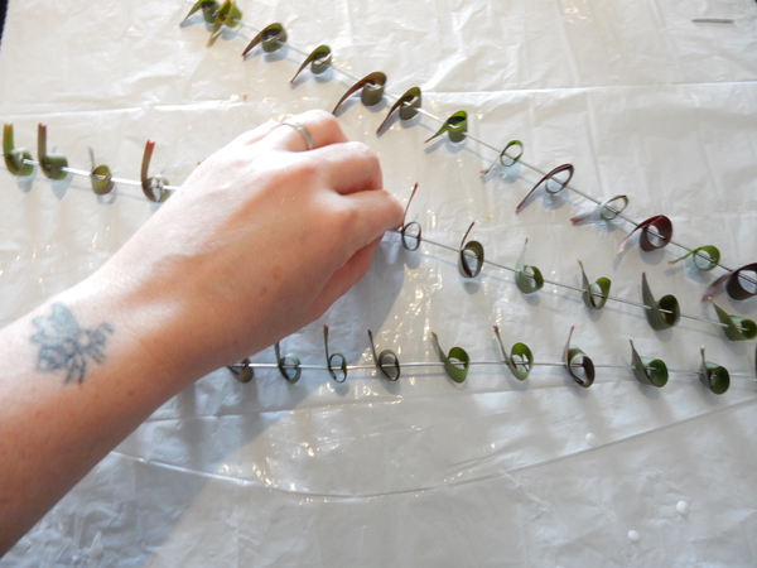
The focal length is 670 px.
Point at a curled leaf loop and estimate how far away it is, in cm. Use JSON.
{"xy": [155, 181], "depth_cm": 26.1}
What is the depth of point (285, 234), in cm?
20.2
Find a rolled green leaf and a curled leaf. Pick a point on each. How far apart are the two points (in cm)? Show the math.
Rolled green leaf: pixel (578, 361), depth ≈ 24.1 cm
Curled leaf: pixel (410, 226), depth ≈ 25.9 cm
Offset across the image ≈ 7.8 cm
Depth offset = 25.9 - 24.1 = 1.8 cm
Straight-line distance = √(offset across the image² + depth offset²) = √(7.8² + 1.8²) = 8.0 cm
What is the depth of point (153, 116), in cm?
27.7
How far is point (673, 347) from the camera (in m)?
0.248
